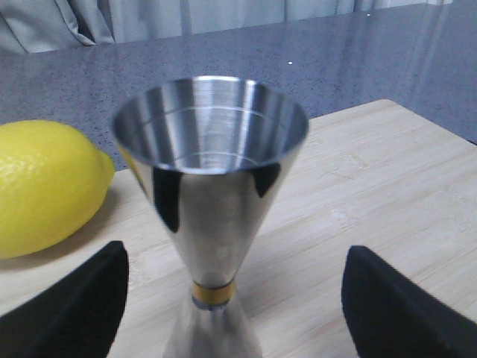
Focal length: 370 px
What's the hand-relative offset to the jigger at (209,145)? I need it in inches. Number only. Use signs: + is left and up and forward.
+0.3, +1.6, +0.1

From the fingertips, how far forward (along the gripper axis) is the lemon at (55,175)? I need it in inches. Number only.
2.5

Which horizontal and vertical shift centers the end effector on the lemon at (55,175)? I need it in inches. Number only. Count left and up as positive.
+3.3, +0.2

